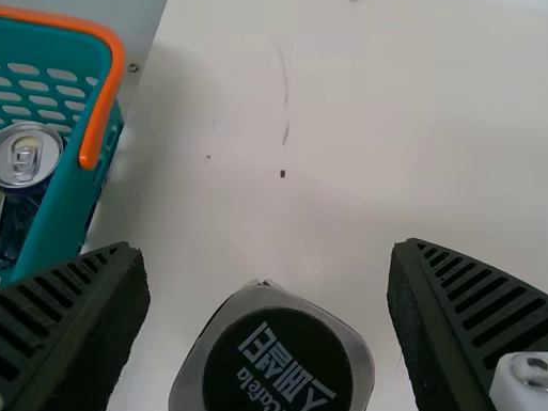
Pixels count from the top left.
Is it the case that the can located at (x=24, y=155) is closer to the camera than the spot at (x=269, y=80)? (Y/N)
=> Y
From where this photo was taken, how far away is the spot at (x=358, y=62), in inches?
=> about 14.4 in
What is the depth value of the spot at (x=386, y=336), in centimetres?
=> about 27.0 cm
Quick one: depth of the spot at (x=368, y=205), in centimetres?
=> about 31.0 cm
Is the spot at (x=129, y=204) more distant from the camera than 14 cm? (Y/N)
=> Y
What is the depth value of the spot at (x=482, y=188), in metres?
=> about 0.317 m
